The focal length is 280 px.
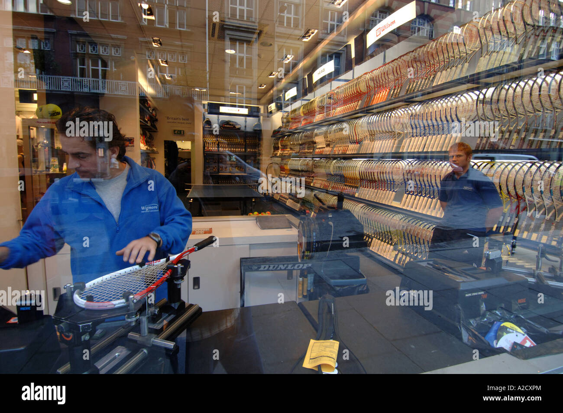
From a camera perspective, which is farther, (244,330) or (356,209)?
(356,209)

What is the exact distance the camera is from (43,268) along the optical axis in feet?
3.65

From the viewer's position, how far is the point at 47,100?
128 cm

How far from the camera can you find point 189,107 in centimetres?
297

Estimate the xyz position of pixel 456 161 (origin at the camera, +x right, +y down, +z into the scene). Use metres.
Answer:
(1.30, -0.33, 2.11)

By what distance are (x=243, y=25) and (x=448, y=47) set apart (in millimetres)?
2397

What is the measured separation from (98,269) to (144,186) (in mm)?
378

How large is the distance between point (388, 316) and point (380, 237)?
1.81m

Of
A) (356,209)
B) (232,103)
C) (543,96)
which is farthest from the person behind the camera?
(232,103)

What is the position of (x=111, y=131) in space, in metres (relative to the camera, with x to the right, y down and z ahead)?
(-0.70, -0.31, 1.17)

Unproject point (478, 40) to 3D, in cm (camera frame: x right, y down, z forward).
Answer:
(138, -117, 199)

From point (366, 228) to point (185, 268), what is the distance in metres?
2.30

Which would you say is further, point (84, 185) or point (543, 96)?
point (543, 96)

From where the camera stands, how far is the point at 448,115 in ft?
7.11

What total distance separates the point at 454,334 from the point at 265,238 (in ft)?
4.98

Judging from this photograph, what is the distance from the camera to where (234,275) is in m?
2.25

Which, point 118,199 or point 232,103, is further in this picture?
point 232,103

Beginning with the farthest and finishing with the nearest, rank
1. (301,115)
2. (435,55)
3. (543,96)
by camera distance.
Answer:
1. (301,115)
2. (435,55)
3. (543,96)

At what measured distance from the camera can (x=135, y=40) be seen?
240 cm

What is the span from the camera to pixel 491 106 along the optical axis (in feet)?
6.09

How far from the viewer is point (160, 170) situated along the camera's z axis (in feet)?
5.96

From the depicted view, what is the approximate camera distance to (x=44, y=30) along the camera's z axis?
1.40 m

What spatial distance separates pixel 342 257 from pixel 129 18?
2673mm
